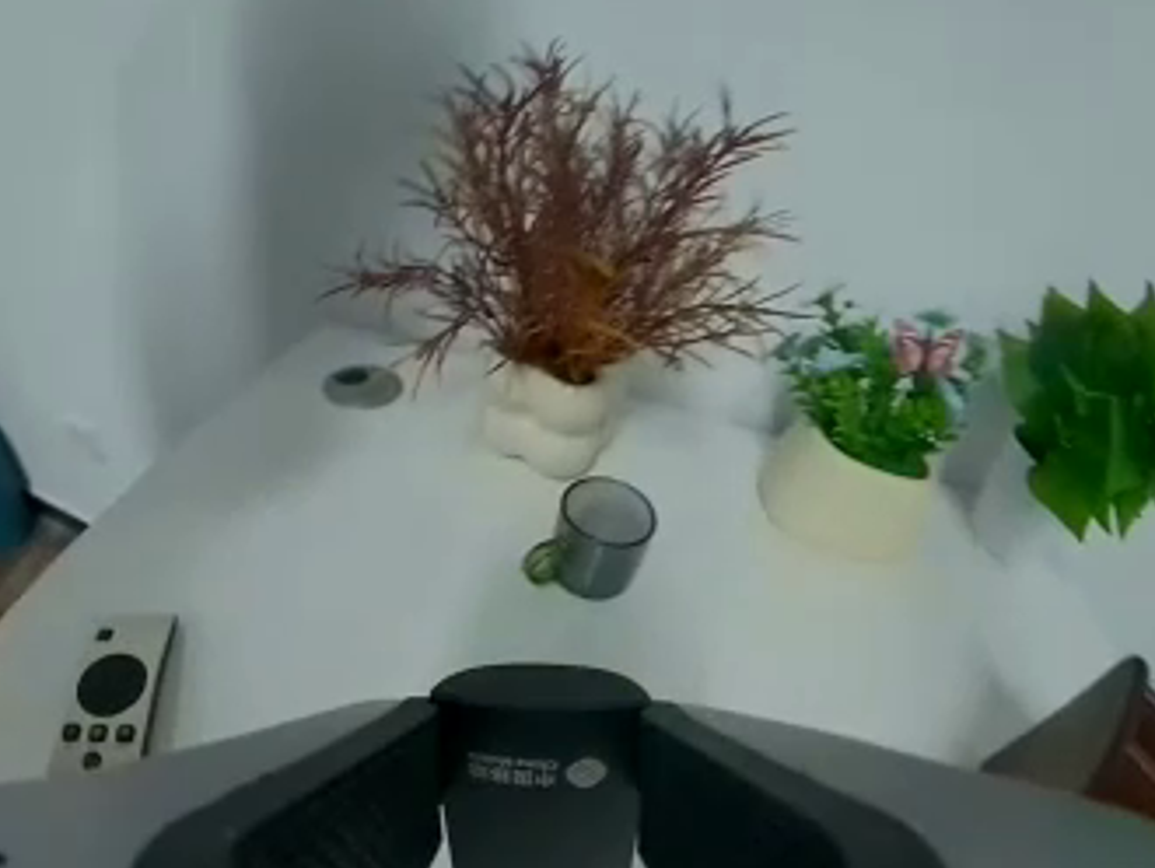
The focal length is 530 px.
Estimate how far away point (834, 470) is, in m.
0.345
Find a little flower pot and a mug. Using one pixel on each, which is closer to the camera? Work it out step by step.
Little flower pot: pixel (880, 435), depth: about 33.2 cm
Mug: pixel (603, 540), depth: about 28.2 cm
Comparison: 28.2 < 33.2
Answer: mug
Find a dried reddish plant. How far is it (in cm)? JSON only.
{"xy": [579, 243], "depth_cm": 29.2}
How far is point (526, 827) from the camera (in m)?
0.102
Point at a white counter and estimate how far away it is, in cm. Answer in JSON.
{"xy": [320, 579], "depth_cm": 29.0}
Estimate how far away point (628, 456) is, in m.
0.432
